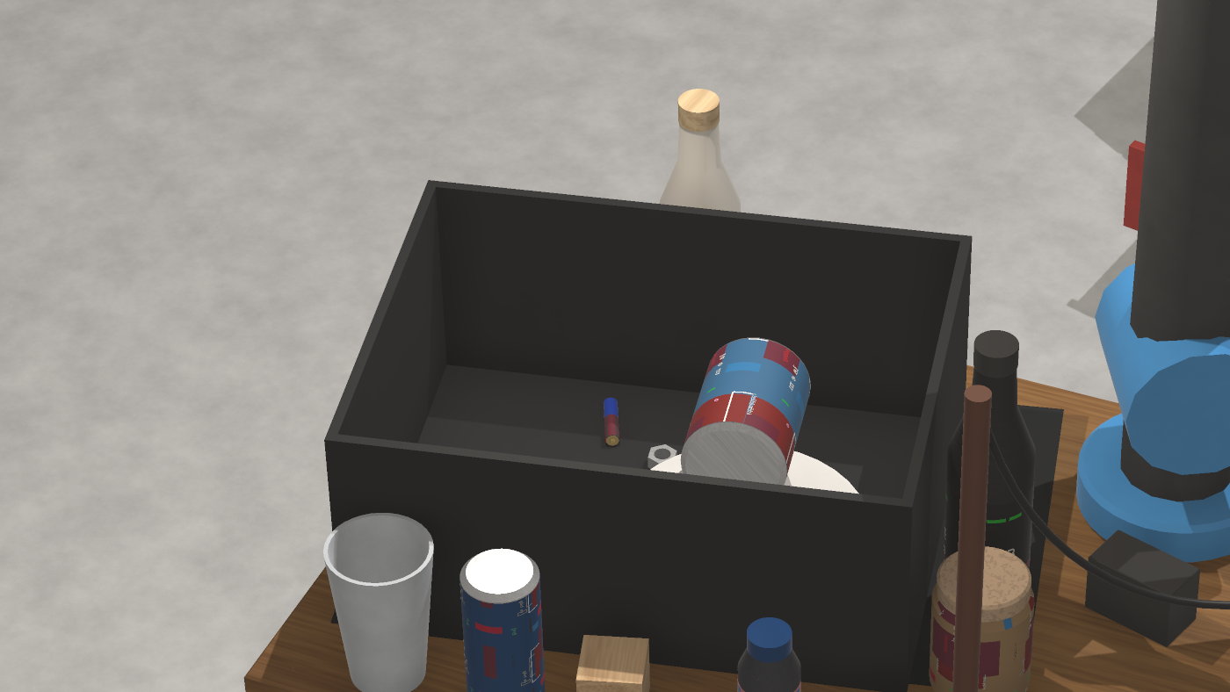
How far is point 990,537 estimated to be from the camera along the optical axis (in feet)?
9.077

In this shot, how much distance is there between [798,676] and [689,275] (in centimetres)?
38.9

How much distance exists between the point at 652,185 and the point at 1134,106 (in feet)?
1.856

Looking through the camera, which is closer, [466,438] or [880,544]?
[880,544]

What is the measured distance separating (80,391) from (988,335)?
5.711 feet

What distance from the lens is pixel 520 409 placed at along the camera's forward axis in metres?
3.015

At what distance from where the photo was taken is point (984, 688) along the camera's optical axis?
273.4 cm

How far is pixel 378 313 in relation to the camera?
2.838 meters

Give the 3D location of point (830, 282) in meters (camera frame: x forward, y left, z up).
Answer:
(2.936, -0.156, 0.046)

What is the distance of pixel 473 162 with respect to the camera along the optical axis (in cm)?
454.8

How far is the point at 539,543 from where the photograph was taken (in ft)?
9.027

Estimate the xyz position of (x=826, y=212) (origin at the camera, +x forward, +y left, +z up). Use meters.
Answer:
(4.460, -0.233, 0.148)

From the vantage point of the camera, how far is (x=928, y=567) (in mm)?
2832

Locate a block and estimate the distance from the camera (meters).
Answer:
(1146, 573), 2.791 meters

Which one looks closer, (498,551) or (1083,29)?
(498,551)

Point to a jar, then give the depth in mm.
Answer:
(997, 624), 2704 mm

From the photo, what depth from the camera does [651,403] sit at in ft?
9.898

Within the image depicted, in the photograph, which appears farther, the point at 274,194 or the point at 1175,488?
the point at 274,194

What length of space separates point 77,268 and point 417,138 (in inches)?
16.91
